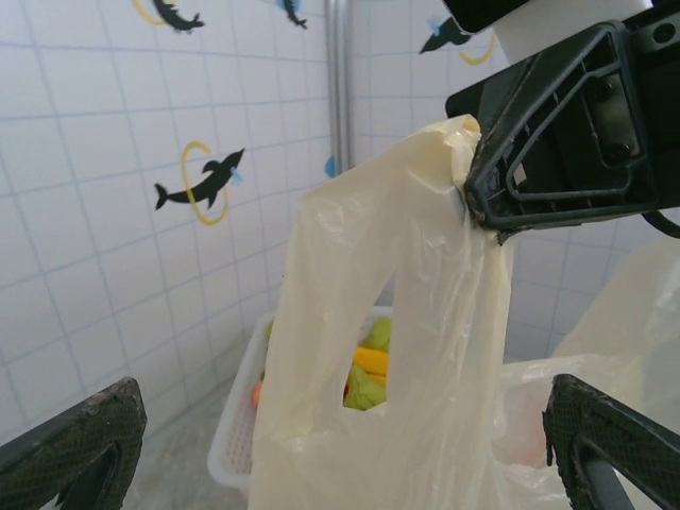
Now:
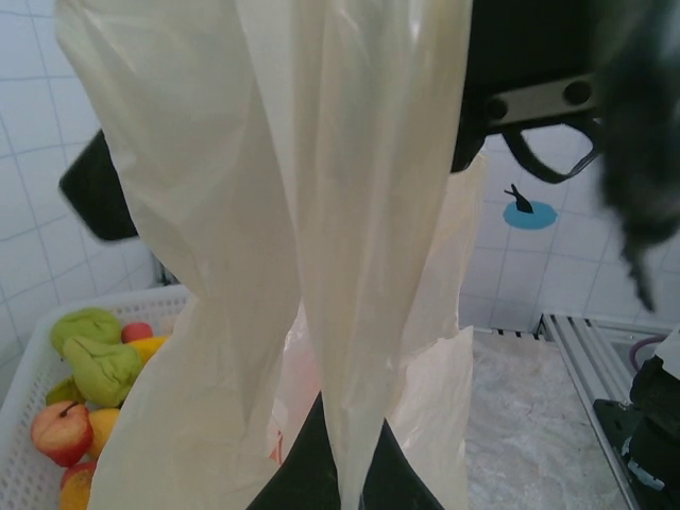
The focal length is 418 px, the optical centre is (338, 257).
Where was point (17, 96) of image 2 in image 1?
[266, 157]
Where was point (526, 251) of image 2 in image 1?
out of view
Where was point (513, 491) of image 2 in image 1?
out of view
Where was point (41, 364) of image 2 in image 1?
[259, 351]
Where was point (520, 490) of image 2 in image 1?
out of view
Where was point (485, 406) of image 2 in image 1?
hidden
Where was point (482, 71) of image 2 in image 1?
moved
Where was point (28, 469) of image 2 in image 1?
[248, 420]
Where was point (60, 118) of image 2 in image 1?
[288, 171]
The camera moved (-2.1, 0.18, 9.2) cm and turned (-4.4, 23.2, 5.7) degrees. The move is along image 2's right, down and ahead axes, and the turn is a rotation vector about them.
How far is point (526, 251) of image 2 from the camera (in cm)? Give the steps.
Same point in image 1: out of view, so can't triangulate
Depth ≈ 71.0 cm
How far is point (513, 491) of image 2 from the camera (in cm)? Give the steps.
Same point in image 1: out of view, so can't triangulate
Depth ≈ 43.9 cm
